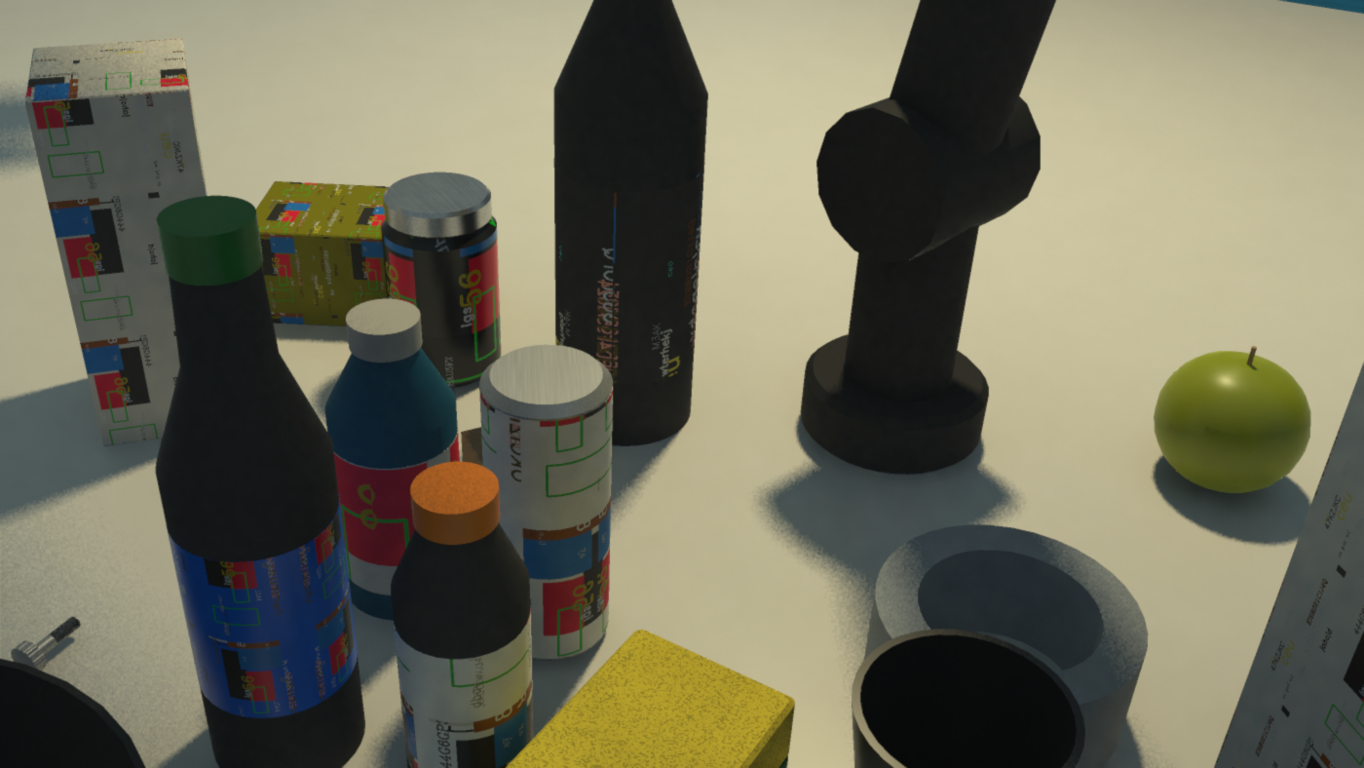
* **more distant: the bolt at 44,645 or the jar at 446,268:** the jar
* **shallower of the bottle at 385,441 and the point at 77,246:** the bottle at 385,441
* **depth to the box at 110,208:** 0.641 m
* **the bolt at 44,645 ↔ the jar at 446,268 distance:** 0.272 m
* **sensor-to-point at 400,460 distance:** 0.558 m
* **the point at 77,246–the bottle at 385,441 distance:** 0.213 m
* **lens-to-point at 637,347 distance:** 0.694 m
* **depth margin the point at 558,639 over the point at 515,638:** 0.097 m
